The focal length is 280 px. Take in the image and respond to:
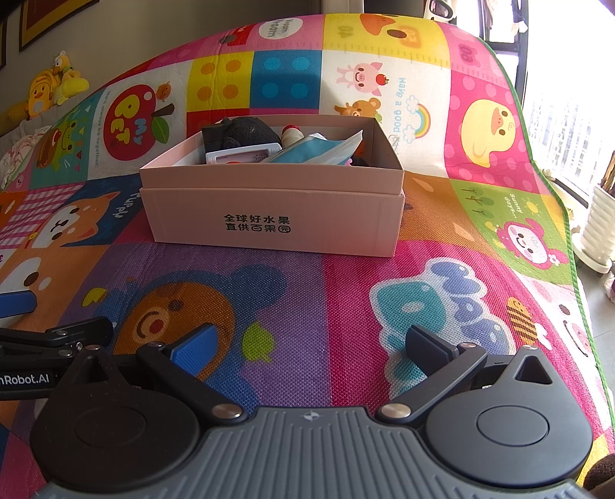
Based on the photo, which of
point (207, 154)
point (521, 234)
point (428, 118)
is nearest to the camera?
point (207, 154)

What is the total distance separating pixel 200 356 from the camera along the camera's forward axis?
0.341 feet

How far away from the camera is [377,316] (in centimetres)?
16.4

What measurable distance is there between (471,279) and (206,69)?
0.44 m

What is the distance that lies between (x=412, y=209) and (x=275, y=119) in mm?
201

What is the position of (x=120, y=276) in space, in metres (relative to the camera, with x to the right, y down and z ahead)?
(-0.150, 0.015, 0.189)

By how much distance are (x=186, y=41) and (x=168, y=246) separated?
122.5 centimetres

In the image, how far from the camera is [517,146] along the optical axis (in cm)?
38.2

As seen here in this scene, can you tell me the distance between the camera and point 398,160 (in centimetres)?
18.7

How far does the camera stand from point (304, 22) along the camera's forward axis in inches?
13.53

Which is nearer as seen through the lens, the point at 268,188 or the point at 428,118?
the point at 268,188

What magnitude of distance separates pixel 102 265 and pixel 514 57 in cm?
290.5

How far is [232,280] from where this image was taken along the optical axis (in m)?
0.19

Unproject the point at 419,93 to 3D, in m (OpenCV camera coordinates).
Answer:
(0.162, -0.247, 0.355)

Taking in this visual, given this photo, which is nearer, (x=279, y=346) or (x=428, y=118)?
(x=279, y=346)

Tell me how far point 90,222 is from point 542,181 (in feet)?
2.29

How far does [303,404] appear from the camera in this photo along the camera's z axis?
4.82 inches

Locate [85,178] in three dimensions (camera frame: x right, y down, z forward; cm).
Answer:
(-39.6, -14.1, 37.3)

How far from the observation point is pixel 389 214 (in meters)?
0.19

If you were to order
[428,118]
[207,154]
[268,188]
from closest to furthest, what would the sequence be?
[268,188] → [207,154] → [428,118]

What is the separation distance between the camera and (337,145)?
19.6cm

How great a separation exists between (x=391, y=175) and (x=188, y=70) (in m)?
0.38

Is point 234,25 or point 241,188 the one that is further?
point 234,25
